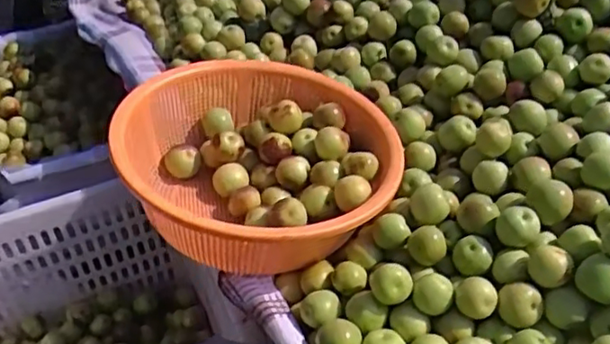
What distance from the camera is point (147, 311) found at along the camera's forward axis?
927mm

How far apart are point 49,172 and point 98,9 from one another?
10.84 inches

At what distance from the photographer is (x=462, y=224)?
1.769ft

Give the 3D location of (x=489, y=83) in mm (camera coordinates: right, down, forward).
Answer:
(192, -92, 658)

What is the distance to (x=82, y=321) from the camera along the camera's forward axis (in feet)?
2.964

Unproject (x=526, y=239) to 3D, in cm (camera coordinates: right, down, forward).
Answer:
(18.1, 5.5, 51.6)

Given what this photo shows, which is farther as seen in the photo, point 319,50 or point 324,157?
point 319,50

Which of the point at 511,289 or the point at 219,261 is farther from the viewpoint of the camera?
the point at 219,261

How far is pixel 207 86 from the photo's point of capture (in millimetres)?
683

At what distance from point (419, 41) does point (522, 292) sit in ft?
1.139

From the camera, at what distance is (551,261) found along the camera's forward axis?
490mm

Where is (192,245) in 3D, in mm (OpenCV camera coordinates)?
(-95, 61, 531)

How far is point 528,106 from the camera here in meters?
0.620

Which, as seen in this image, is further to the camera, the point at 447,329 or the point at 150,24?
the point at 150,24

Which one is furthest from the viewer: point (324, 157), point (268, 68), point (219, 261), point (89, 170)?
point (89, 170)

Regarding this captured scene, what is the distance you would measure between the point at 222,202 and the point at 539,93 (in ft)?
1.119

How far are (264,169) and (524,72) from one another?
289mm

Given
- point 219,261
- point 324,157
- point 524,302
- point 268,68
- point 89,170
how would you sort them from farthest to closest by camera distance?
point 89,170 → point 268,68 → point 324,157 → point 219,261 → point 524,302

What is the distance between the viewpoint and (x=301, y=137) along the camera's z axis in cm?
64.9

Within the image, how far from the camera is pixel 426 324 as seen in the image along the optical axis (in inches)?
19.86

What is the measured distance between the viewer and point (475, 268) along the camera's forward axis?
1.706ft

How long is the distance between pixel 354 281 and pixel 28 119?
71.0 cm

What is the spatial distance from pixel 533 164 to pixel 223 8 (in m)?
0.502
